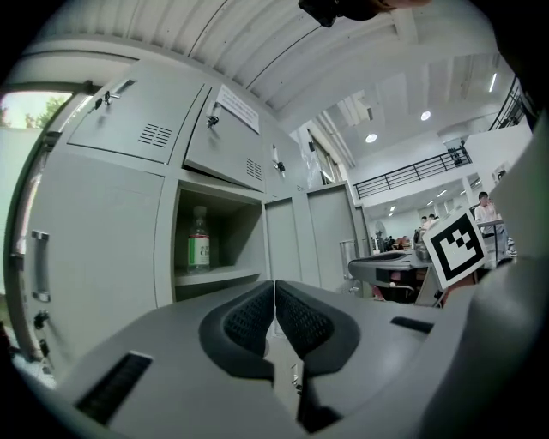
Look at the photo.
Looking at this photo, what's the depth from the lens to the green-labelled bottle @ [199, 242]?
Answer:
0.341 metres
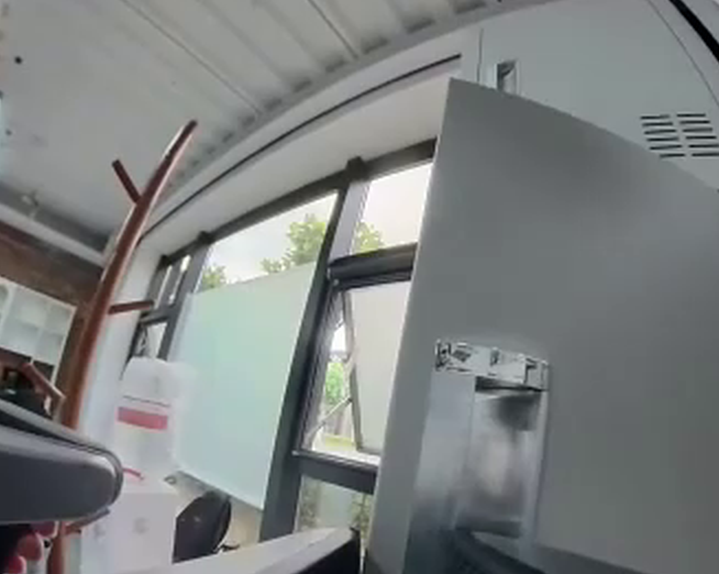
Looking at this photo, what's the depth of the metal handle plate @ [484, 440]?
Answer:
0.099 metres
